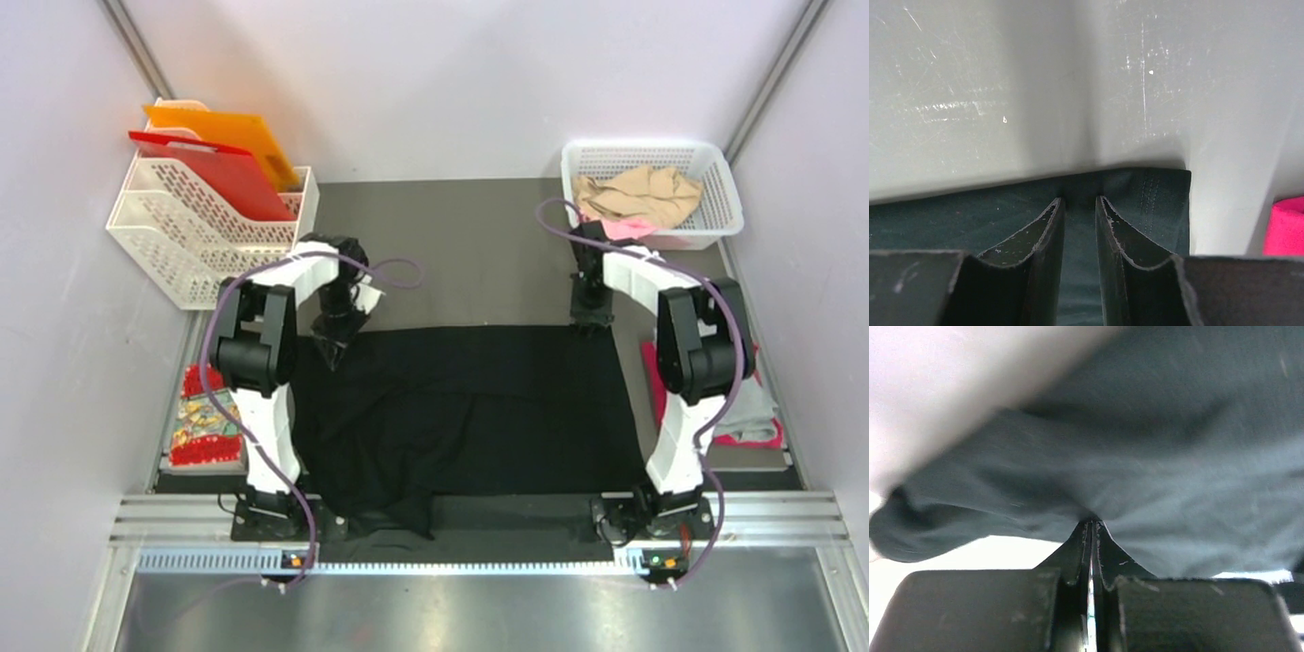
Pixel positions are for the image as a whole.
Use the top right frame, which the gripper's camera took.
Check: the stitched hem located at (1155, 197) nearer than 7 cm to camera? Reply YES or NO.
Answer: NO
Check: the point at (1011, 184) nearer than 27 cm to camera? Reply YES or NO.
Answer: YES
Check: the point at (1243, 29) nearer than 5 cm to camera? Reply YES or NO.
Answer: NO
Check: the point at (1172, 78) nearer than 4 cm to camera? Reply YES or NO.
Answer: NO
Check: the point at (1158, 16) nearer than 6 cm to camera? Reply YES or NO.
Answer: NO
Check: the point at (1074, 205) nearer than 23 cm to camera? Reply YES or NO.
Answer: YES
